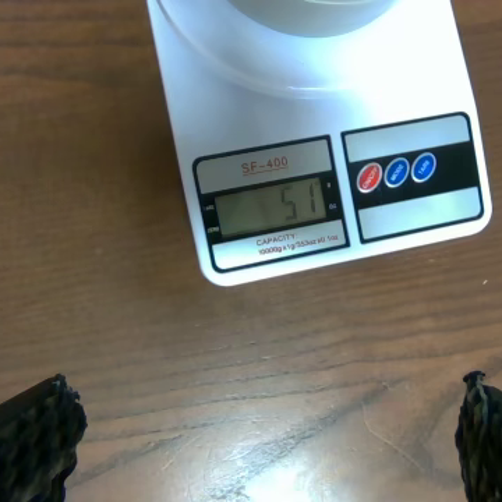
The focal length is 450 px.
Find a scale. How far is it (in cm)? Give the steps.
Pixel: (324, 123)
Endpoints: (176, 145), (470, 88)
Size in pixels = √((470 − 176)² + (145 − 88)²) = 299 px
Real size ≈ 15.0 cm
Depth = focal length × real size / size in pixels = 450 × 15.0 / 299 = 22.6 cm
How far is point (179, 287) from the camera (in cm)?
22.6
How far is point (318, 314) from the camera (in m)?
0.233
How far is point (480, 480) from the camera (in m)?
0.091
